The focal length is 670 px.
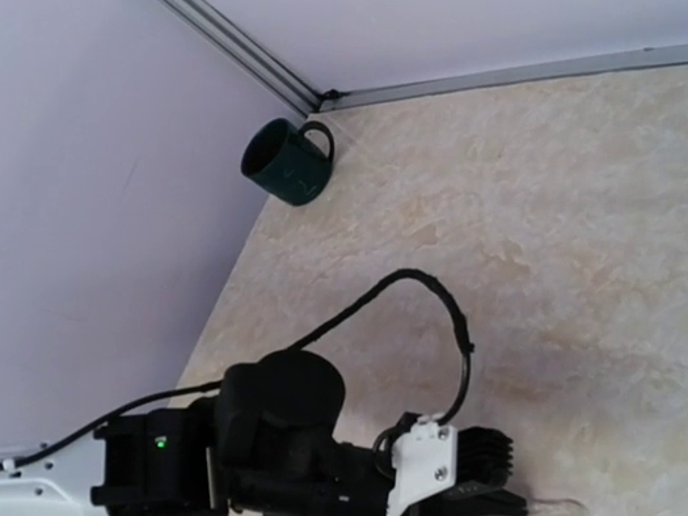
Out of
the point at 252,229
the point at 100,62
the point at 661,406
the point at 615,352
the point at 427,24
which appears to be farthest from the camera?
the point at 252,229

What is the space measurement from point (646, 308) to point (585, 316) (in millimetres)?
51

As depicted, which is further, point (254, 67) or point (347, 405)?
point (254, 67)

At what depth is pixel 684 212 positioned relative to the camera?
49.1cm

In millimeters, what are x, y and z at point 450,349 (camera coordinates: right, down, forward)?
(95, 81, 590)

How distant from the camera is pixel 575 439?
0.466m

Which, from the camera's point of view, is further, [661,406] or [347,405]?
[347,405]

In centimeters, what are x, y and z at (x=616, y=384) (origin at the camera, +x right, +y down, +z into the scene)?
(20.0, 9.2, 46.5)

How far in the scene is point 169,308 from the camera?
917mm

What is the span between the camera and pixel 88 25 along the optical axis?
0.816m

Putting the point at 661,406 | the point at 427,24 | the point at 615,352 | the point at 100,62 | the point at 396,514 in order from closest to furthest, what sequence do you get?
the point at 396,514, the point at 661,406, the point at 615,352, the point at 427,24, the point at 100,62

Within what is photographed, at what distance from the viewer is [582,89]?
24.76 inches

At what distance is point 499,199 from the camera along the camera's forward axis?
0.637m

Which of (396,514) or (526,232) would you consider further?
(526,232)

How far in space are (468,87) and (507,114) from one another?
0.298ft

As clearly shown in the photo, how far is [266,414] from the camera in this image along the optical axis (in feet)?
1.199

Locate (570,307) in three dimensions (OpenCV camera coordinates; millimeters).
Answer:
(184, 40, 525)

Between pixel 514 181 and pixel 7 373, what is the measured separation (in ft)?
2.098

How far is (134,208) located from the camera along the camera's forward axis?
2.875 feet

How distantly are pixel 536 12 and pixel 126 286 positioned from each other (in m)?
0.611

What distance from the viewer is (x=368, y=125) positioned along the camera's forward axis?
86.3cm

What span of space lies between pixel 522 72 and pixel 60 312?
24.83 inches

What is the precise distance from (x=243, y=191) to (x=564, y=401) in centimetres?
62.5
